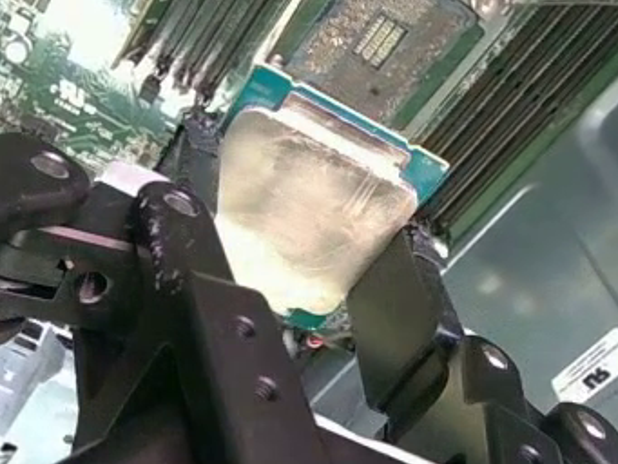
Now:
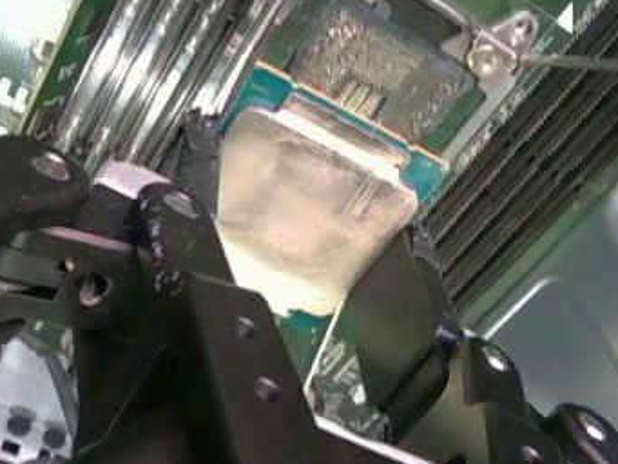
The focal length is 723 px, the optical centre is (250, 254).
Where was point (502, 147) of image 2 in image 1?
[496, 74]
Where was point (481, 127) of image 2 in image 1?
[479, 59]
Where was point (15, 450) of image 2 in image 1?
hidden
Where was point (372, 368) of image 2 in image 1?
on the gripper
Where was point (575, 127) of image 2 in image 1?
[553, 60]
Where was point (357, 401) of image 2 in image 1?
hidden
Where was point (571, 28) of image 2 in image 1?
out of view
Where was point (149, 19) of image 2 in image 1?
out of view
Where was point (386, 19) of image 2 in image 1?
out of view
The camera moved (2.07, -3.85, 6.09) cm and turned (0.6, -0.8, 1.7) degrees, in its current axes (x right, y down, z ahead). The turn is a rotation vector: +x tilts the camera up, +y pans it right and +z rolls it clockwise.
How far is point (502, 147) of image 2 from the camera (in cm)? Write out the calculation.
In image 1: (496, 74)
Lens distortion: small
With the camera's turn undone = (496, 74) rotated by (-0.6, 0.8, -1.7) degrees = (501, 74)
Parallax in y = 74 - 147 = -73 px
Pixels from centre = 74 - 254 = -180 px
Depth = (focal length * move down - pixels from centre * move ahead) / parallax = (723 * (-3.85) - (-180) * 6.09) / (-73) = (-2783.55 - (-1096.2)) / (-73) = -1687.35 / (-73) = 23.1 cm
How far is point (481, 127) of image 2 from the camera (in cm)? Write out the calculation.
In image 1: (479, 59)
Lens distortion: small
With the camera's turn undone = (479, 59) rotated by (-0.6, 0.8, -1.7) degrees = (484, 59)
Parallax in y = 59 - 127 = -68 px
Pixels from centre = 59 - 254 = -195 px
Depth = (focal length * move down - pixels from centre * move ahead) / parallax = (723 * (-3.85) - (-195) * 6.09) / (-68) = (-2783.55 - (-1187.55)) / (-68) = -1596 / (-68) = 23.5 cm
